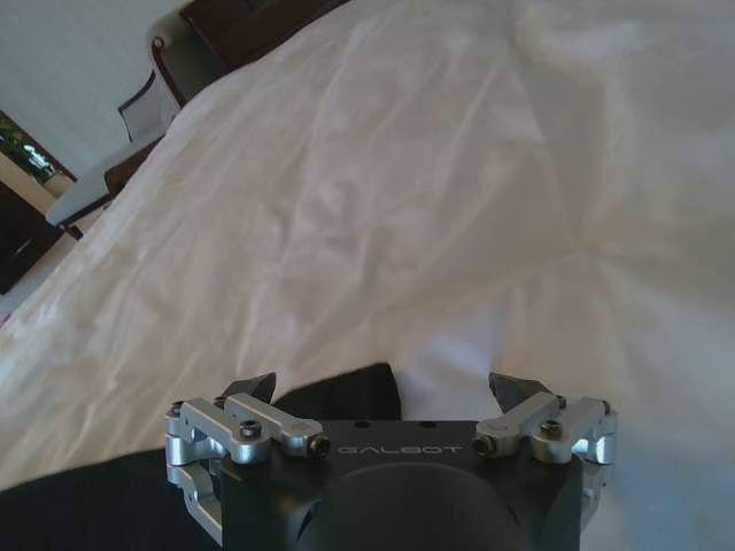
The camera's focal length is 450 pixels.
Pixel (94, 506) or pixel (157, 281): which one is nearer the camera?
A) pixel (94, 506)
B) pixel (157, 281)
A)
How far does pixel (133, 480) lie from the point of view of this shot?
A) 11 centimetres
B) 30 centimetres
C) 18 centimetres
B)
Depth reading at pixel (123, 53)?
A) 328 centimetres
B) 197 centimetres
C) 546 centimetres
A)
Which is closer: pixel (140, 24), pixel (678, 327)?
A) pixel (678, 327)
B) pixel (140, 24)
A)
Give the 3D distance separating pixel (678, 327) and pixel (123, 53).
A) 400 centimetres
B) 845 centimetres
A)
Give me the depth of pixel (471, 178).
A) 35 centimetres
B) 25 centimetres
A)
